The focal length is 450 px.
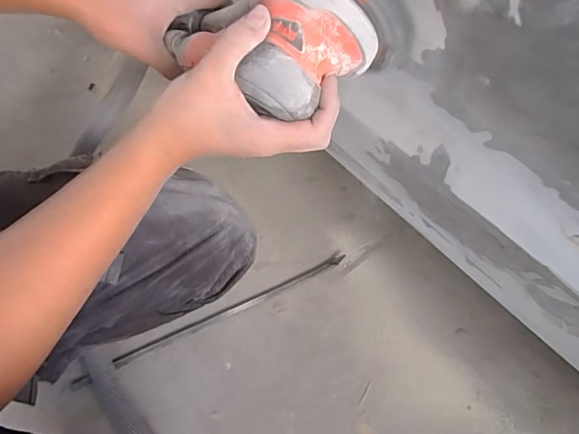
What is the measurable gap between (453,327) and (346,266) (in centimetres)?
19.5

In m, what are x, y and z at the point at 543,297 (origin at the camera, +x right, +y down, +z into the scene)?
(0.225, 0.072, 0.398)

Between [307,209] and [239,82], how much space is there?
498 millimetres

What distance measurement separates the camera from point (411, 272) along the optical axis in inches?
29.77

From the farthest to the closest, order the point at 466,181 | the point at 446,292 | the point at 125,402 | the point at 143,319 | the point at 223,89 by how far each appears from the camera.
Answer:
1. the point at 446,292
2. the point at 125,402
3. the point at 143,319
4. the point at 466,181
5. the point at 223,89

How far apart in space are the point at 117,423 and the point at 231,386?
6.55 inches

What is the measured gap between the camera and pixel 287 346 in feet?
2.29

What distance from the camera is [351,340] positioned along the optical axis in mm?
706

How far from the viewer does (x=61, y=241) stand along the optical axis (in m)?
0.32

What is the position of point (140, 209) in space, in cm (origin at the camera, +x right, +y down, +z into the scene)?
(-11.2, -0.6, 33.8)

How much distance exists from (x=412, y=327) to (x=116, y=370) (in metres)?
0.46

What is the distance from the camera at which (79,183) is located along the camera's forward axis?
328 mm

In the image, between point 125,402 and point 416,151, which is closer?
point 416,151

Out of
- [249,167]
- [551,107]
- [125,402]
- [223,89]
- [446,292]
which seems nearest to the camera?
[551,107]

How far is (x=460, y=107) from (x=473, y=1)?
91 millimetres

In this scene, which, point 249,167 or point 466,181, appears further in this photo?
point 249,167

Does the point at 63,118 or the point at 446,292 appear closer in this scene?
the point at 446,292

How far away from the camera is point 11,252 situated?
1.039 ft

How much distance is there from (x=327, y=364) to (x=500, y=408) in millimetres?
261

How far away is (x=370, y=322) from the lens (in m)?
0.72

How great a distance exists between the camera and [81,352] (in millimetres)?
627

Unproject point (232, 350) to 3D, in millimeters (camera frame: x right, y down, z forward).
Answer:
(-89, 208, 700)

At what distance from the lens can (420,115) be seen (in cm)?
37.7
